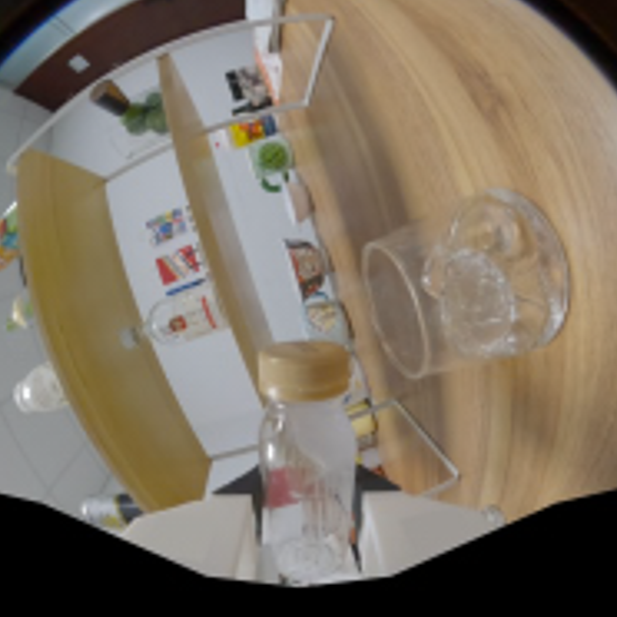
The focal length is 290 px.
**How much distance separates the camera from pixel <140, 276>? Reply in plain English.**
188.1 cm, roughly.

**Depth of pixel <160, 432> from the viewer? Reply in plain English.**
Roughly 30.2 cm from the viewpoint.

**Not the pixel distance, the real one: how far is pixel <482, 240> from pixel <140, 276>? Reply in plain English.**
About 222.0 cm, straight-line.

**Pixel <482, 240> is less than 12 cm from camera, true? Yes or no?**
yes

**If I drew a straight line from pixel <94, 243> to pixel <286, 326>, how long would it be? Reply in plain English.**
I'd say 181.3 cm.

